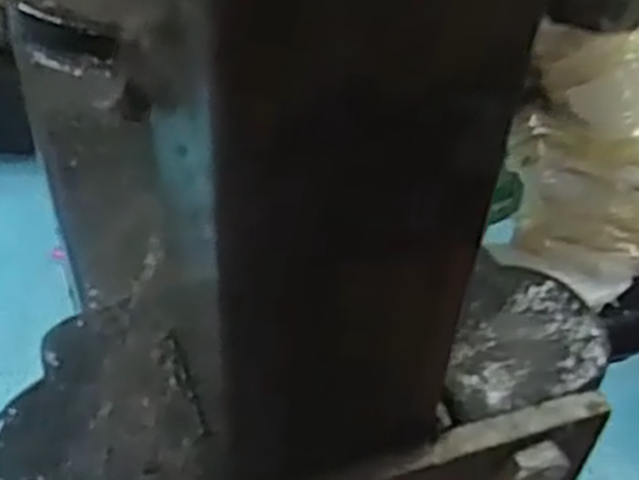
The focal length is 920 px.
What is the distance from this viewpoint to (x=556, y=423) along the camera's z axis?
13.0cm

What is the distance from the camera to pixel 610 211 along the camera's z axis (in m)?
0.212

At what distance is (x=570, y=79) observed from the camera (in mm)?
200

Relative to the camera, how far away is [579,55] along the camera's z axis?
19.7cm

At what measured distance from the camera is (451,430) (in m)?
0.128

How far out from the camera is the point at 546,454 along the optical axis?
130 mm

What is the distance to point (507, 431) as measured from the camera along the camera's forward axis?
0.129 meters

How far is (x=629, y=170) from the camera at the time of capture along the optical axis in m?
0.209
